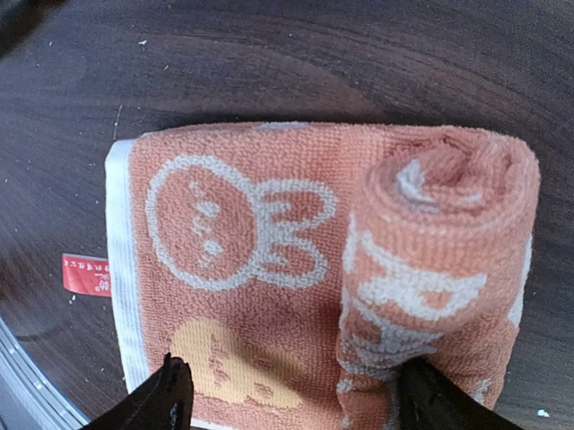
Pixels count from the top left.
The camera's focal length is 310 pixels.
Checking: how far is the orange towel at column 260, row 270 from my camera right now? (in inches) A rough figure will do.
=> Around 4 in.
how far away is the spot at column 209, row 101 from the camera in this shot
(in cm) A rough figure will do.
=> That's 12 cm.
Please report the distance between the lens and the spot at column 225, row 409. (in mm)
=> It's 108 mm away.
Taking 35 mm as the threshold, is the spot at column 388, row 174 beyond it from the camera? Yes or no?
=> yes
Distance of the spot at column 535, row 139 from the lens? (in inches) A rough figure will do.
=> Roughly 3 in.
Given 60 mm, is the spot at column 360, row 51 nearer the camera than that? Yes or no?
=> no
